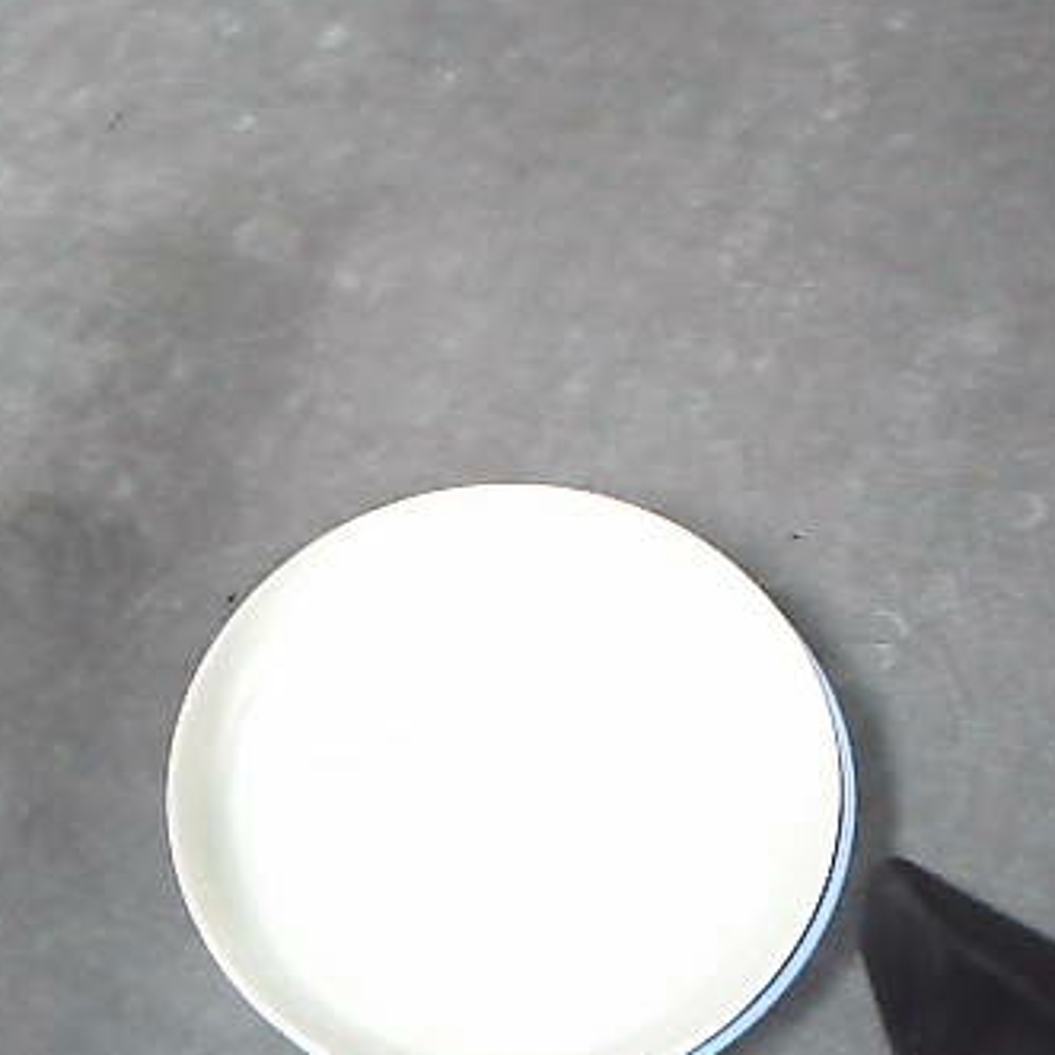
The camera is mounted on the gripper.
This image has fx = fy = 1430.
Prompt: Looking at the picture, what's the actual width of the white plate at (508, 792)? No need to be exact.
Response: 22cm

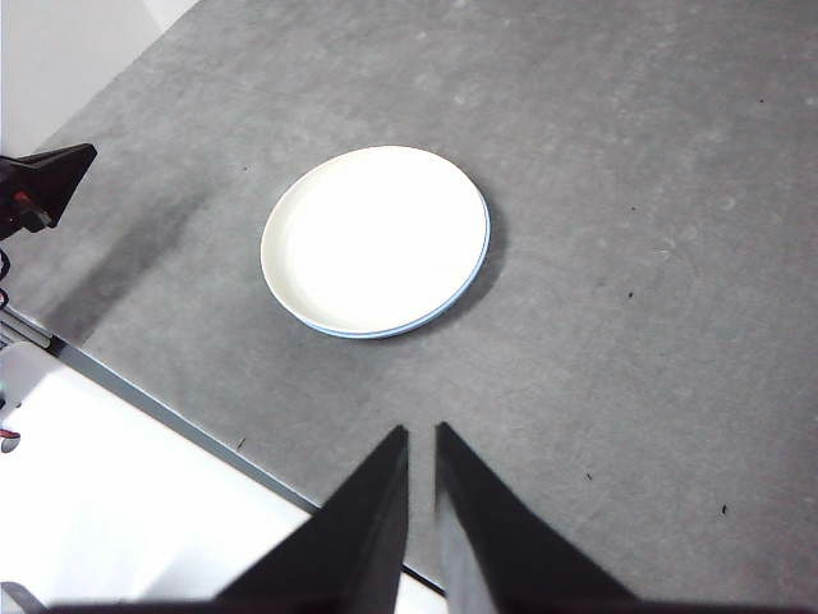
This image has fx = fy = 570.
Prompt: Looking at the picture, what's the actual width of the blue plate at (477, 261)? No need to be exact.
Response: 20cm

